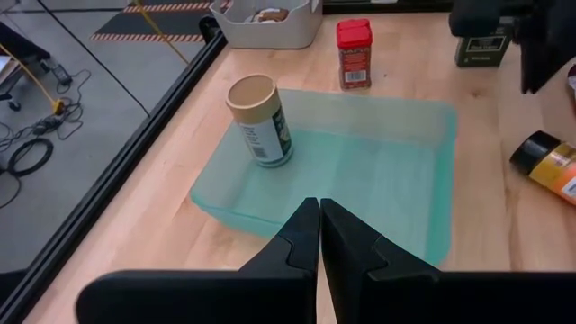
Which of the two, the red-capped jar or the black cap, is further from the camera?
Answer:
The red-capped jar
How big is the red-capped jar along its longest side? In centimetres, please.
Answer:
9.7 cm
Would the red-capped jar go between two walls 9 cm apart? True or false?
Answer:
True
